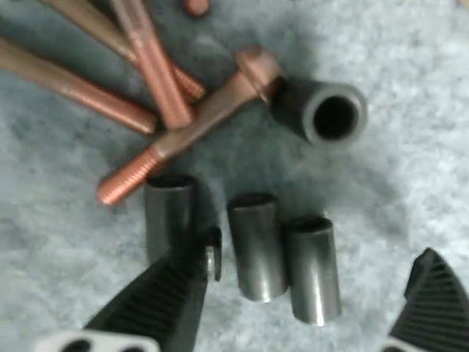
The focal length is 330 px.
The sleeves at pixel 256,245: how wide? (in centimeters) 1.7 cm
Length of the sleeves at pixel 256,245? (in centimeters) 3.8 cm
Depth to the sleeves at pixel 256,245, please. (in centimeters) 11.1 cm
